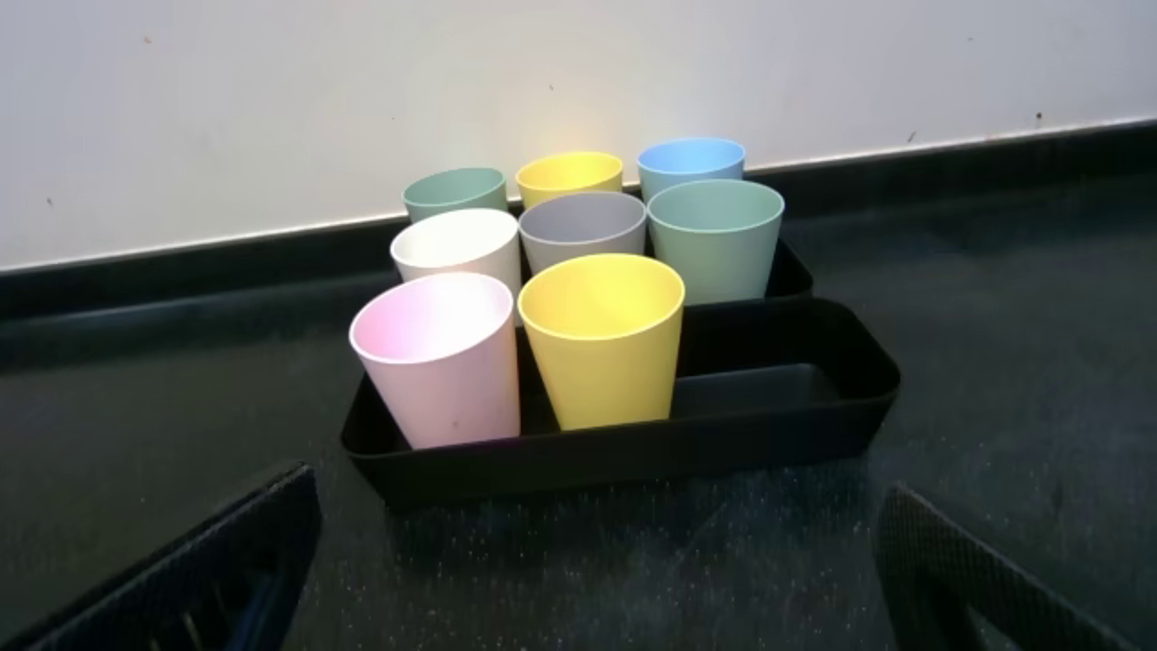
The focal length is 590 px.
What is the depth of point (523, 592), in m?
0.241
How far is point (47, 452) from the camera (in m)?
0.362
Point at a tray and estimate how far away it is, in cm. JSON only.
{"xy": [789, 377], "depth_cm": 32.6}
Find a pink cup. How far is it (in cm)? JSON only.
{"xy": [431, 331], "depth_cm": 29.9}
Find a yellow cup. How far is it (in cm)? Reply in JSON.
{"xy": [601, 304], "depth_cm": 29.5}
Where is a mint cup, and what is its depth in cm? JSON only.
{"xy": [716, 216], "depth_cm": 35.8}
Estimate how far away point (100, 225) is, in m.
0.479
